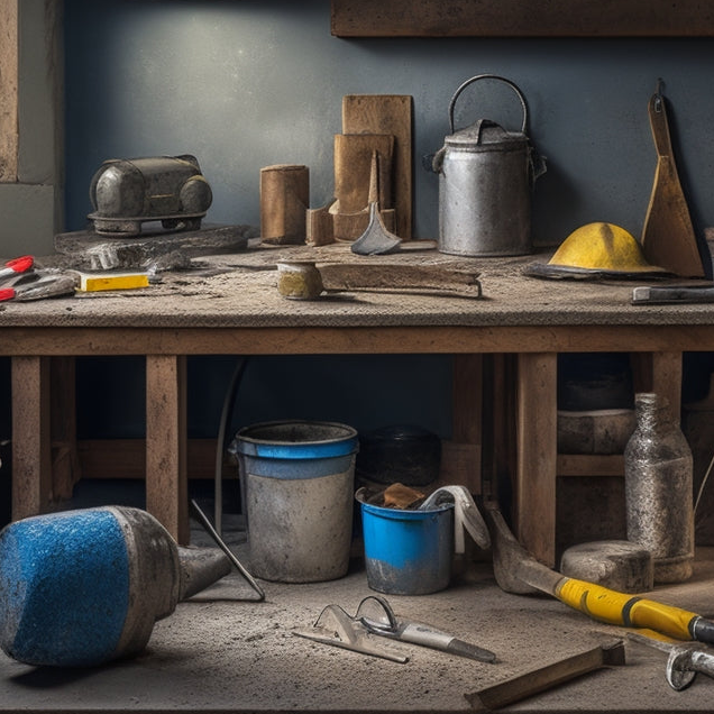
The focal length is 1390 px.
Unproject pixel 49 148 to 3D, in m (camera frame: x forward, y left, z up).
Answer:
(4.73, 1.04, 0.71)

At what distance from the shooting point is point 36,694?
9.93ft

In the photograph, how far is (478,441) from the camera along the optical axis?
4.84 meters

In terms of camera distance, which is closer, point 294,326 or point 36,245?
point 294,326

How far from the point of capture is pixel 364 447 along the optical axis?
4.53 m

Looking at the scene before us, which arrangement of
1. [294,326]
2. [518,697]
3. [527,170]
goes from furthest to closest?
1. [527,170]
2. [294,326]
3. [518,697]

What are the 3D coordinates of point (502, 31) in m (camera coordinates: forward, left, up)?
(4.68, -0.49, 1.10)

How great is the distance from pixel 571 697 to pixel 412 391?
2.06 meters

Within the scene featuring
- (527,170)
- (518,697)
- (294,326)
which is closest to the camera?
(518,697)

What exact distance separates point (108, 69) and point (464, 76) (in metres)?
1.24

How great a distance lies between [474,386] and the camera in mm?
4822

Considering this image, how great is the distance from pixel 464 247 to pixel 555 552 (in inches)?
44.0

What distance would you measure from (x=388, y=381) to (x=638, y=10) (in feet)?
5.01

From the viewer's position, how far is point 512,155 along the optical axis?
450cm

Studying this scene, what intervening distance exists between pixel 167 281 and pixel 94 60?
1.19 metres

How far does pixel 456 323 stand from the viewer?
3.59 metres

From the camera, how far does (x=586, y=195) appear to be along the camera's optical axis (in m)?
4.85

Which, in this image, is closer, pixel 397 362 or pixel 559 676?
pixel 559 676

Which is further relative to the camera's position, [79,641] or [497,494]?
[497,494]

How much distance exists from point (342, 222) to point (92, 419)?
1.14 metres

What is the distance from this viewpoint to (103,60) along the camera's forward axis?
4830 mm

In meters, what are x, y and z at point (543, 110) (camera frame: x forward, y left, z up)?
(4.81, -0.65, 0.86)

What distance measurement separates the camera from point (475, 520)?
12.0ft
